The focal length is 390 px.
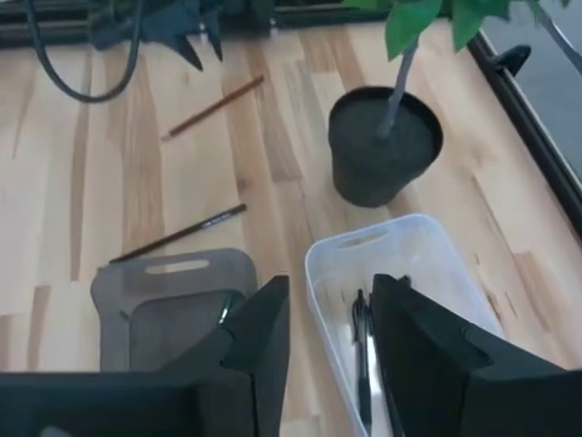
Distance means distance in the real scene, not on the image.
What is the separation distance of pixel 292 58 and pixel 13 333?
1.617 feet

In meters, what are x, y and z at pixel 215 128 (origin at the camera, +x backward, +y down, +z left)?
(-0.519, -0.119, 0.100)

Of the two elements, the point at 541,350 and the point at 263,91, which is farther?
the point at 263,91

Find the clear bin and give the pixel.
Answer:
[437, 279]

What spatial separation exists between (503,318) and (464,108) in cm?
30.5

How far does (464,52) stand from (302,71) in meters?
0.270

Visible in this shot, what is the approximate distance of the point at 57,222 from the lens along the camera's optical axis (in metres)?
0.439

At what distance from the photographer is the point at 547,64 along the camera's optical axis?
77.26 inches

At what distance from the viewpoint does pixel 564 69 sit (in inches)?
76.97

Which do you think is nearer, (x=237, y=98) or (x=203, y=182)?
(x=203, y=182)

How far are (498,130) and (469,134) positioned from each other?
1.80 inches

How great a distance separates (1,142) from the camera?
0.487 metres

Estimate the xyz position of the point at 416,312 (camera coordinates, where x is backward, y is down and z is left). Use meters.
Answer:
(-0.080, 0.019, -0.026)

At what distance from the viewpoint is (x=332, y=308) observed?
41.0 cm

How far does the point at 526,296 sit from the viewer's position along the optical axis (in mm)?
431

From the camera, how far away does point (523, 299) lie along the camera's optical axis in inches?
16.90

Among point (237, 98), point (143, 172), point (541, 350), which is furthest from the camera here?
point (237, 98)

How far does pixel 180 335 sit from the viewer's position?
387 mm
